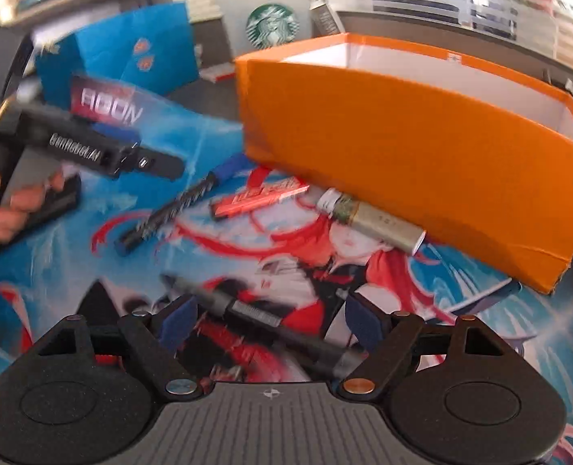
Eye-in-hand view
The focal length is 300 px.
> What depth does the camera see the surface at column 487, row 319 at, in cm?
14.9 cm
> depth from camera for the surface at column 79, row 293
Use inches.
7.2 in
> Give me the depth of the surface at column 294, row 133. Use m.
0.229 m
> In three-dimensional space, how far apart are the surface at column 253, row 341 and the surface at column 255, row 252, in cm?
6.7 cm
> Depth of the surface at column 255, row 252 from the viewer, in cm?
20.5 cm
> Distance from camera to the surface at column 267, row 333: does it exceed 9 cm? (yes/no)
Yes
